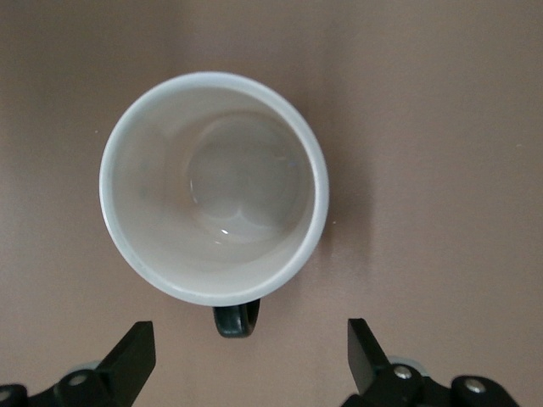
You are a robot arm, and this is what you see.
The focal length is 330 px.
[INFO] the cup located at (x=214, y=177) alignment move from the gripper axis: 0.028 m to the left and 0.071 m up
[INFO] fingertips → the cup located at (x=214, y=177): 0.100 m
